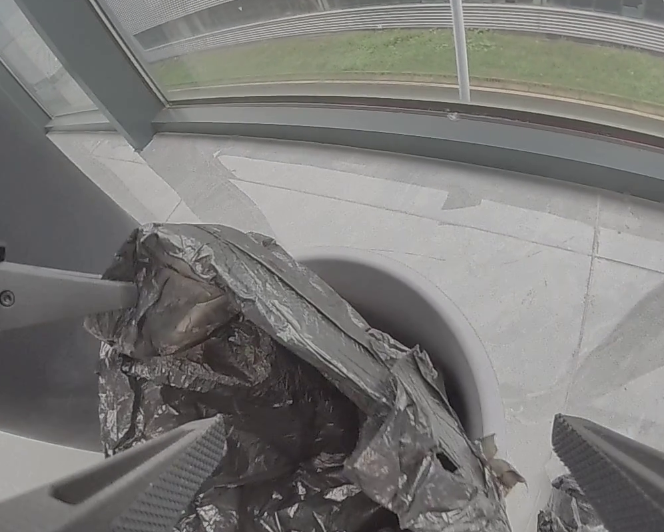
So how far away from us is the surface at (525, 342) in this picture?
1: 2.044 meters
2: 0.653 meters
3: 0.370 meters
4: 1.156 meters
3: 0.370 meters
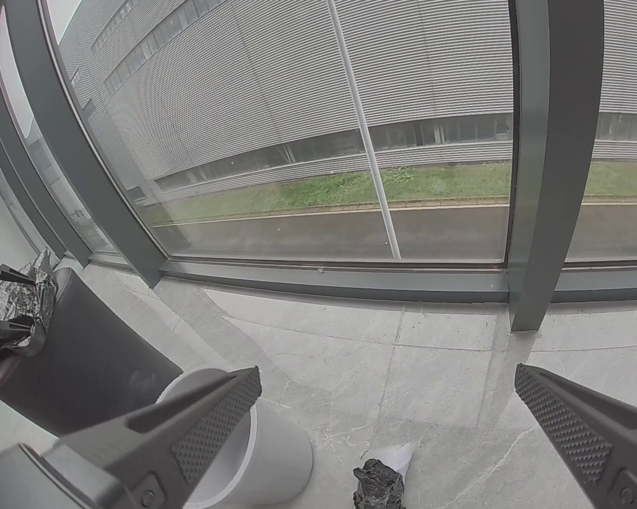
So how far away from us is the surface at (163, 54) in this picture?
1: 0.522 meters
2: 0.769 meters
1: 0.522 meters
